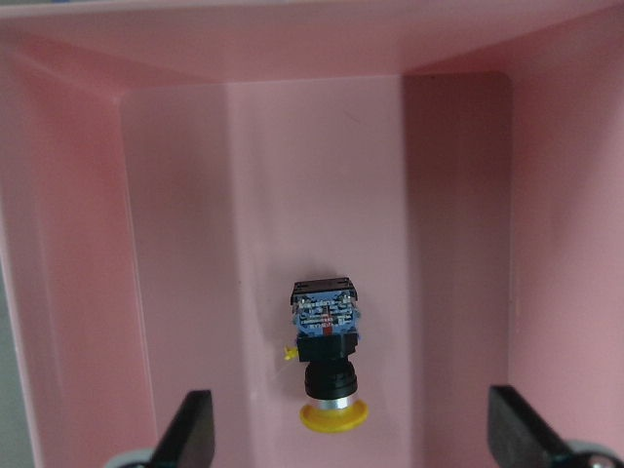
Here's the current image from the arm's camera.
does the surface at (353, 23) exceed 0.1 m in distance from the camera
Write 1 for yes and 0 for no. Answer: 1
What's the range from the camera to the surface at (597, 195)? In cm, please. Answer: 19.6 cm
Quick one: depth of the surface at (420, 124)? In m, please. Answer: 0.249 m
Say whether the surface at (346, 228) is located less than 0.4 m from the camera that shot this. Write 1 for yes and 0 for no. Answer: 1
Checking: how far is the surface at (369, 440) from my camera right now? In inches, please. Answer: 10.9 in
